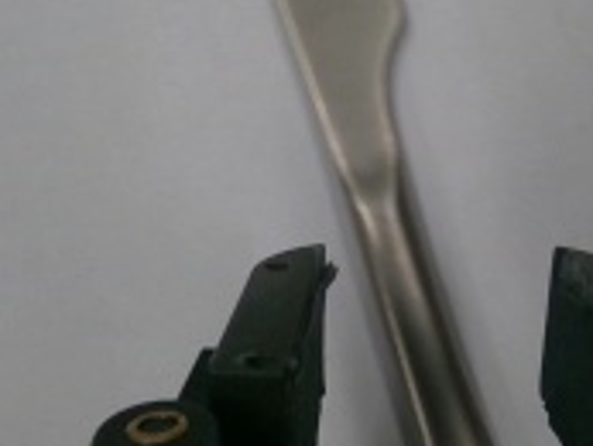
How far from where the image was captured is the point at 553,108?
0.131m

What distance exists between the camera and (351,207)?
0.132m

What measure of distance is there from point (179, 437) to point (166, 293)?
0.066 metres

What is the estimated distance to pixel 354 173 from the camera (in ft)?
0.436

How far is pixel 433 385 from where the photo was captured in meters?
0.126

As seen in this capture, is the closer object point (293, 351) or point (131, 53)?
point (293, 351)

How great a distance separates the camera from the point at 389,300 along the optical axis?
0.129m

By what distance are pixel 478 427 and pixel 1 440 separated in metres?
0.083

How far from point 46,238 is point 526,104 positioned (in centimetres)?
8.9

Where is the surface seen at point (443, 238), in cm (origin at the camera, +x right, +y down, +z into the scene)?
(2.6, 0.3, 13.0)

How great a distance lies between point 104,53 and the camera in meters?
0.139

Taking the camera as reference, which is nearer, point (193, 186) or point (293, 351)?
point (293, 351)

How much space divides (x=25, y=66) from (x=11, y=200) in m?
0.024

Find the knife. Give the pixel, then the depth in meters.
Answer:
(389,200), 0.132 meters

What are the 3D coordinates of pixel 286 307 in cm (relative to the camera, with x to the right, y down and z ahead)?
(-0.1, 1.0, 8.5)

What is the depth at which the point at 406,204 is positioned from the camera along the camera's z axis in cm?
13.1

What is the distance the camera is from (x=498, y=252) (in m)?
0.129

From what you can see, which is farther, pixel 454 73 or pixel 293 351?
pixel 454 73
